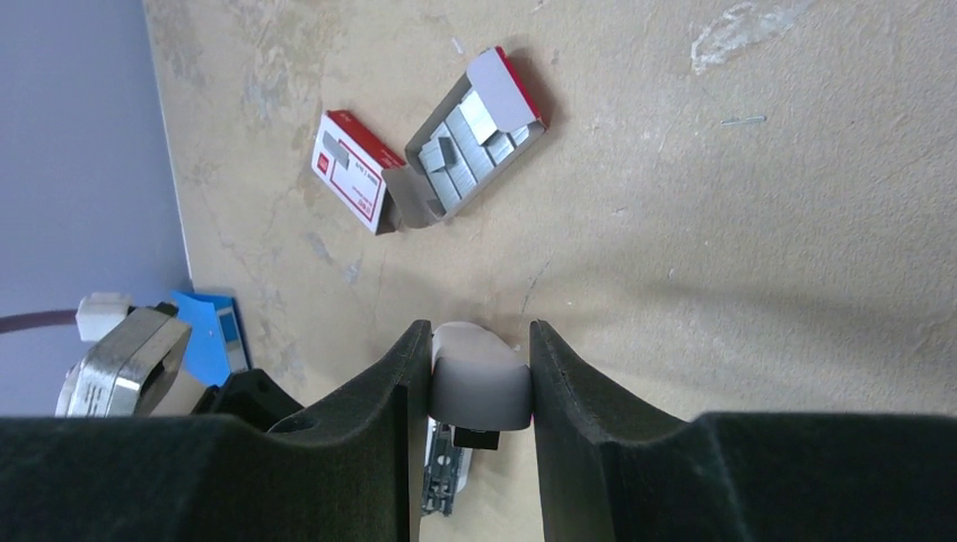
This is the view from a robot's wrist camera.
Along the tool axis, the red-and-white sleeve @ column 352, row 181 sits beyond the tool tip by 12cm.
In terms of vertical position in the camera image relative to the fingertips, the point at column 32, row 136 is further up.
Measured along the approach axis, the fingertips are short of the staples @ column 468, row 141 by 10cm.
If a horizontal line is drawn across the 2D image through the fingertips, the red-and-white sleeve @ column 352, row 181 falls above it.
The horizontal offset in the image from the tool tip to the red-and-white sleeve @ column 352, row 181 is 7cm left.
